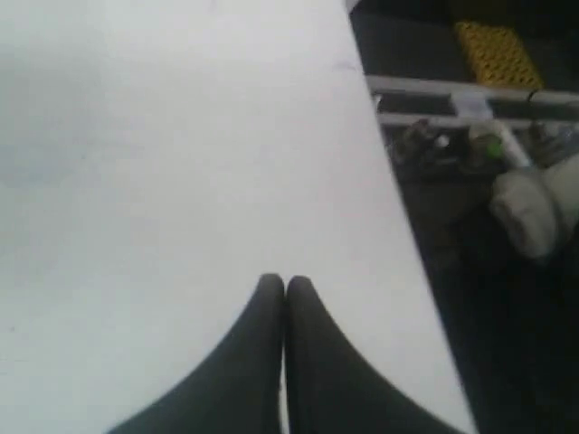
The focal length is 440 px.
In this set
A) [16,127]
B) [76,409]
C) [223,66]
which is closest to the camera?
[76,409]

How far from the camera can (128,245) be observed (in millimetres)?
343

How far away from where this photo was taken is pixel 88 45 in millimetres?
406

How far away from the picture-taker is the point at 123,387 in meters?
0.303

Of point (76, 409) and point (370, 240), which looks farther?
point (370, 240)

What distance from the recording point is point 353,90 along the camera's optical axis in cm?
48.8

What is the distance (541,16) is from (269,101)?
1984mm

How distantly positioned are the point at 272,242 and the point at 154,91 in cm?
17.6

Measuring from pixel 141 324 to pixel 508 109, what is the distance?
165.3 cm

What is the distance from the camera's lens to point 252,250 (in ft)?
1.222

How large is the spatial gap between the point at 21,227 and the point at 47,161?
0.056 meters

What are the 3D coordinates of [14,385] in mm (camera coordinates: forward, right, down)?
(285, -175, 119)

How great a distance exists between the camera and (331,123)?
0.458m

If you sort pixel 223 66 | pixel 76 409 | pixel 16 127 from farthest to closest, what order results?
pixel 223 66 → pixel 16 127 → pixel 76 409

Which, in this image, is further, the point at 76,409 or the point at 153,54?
the point at 153,54

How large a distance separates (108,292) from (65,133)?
137mm

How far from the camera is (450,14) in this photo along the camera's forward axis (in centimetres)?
188.8

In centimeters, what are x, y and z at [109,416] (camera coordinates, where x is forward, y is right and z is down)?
(29.3, -11.7, 14.2)

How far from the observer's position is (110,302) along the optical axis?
323mm

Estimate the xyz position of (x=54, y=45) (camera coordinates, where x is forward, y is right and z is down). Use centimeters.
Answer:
(39.5, -20.5, -13.4)

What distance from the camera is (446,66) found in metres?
1.731

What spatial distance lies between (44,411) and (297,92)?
13.50 inches
